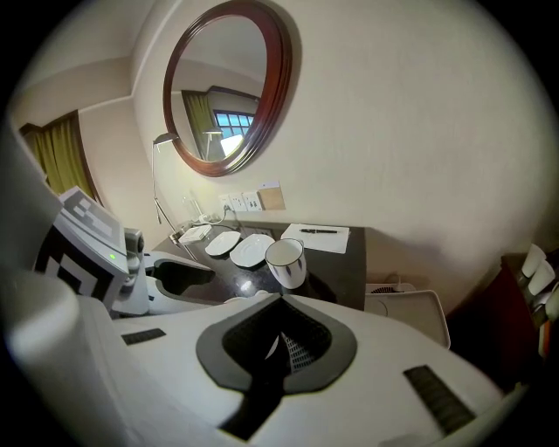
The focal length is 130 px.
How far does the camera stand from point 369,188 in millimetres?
322

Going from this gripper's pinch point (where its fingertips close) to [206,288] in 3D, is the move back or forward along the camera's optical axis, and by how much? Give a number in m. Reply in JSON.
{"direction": "forward", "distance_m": 0.224}

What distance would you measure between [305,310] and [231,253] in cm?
39.4

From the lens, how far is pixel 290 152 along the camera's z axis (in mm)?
376

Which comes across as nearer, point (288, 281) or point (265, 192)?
point (288, 281)

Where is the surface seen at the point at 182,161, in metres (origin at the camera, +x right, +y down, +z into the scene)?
(-0.627, -0.412, 0.666)

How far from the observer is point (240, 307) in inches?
3.28

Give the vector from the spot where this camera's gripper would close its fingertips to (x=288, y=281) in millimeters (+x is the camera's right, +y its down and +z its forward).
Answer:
(21, 55, 139)

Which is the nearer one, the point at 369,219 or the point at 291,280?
the point at 291,280

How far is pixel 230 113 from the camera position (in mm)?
366

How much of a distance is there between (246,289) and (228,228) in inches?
15.79

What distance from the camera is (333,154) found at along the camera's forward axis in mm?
322

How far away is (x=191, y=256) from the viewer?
0.492 m

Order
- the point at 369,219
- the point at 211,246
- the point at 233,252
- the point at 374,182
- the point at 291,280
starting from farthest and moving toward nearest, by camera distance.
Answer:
the point at 211,246
the point at 233,252
the point at 369,219
the point at 374,182
the point at 291,280

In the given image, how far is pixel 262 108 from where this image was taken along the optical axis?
0.311m

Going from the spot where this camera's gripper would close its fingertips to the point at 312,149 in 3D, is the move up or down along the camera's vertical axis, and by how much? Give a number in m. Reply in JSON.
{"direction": "up", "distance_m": 0.273}

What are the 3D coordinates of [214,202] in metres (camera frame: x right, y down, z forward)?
(-0.393, -0.136, 0.718)

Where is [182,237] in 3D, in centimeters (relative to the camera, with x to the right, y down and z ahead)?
(-56.9, 6.3, 64.9)

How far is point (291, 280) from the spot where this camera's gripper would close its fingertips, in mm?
150

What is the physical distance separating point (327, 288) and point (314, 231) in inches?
7.75

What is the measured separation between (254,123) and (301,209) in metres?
0.332

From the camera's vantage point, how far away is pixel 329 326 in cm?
6.4

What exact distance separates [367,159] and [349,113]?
0.408 ft

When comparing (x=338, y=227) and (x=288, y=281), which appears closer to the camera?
(x=288, y=281)

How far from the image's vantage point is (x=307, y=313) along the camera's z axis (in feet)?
0.255

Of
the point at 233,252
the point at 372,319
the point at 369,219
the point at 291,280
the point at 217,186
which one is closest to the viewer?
the point at 372,319

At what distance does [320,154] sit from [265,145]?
0.185 meters
